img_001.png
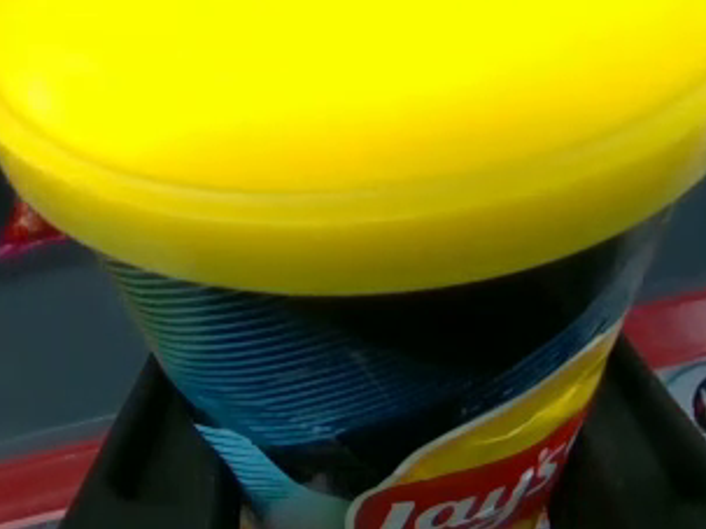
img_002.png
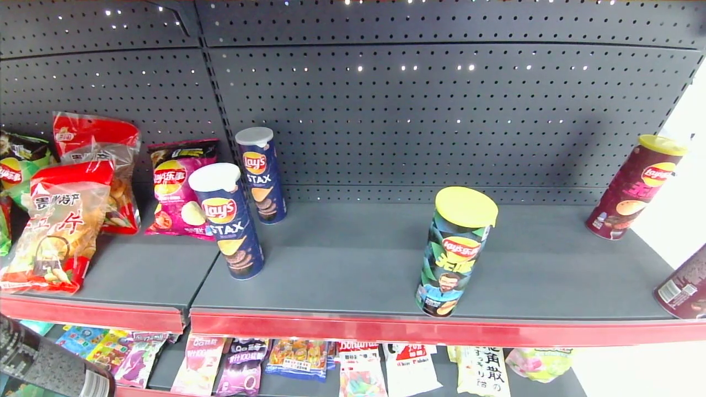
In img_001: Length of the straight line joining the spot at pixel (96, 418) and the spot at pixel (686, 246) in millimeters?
334

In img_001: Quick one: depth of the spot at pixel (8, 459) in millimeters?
370

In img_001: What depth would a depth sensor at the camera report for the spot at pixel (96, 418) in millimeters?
382

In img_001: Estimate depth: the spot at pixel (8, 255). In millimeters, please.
496

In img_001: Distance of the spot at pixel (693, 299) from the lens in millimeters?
404

